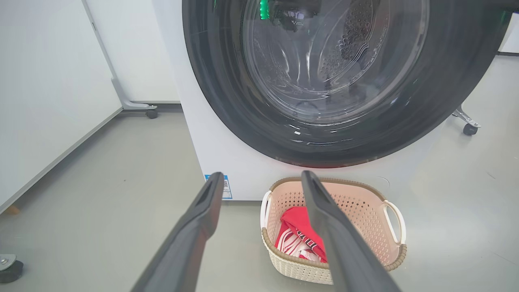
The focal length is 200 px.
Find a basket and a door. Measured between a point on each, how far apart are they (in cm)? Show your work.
Basket: pixel (296, 269), depth: about 35.5 cm
Door: pixel (426, 101), depth: about 31.9 cm
Gap in the image plane: about 36.1 cm
Depth gap = 35.5 - 31.9 = 3.6 cm
Straight-line distance = sqrt(gap in the image plane^2 + depth gap^2) = sqrt(36.1^2 + 3.6^2) = 36.3 cm
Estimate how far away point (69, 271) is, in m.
0.45
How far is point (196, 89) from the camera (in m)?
0.40
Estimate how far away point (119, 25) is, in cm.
79.0
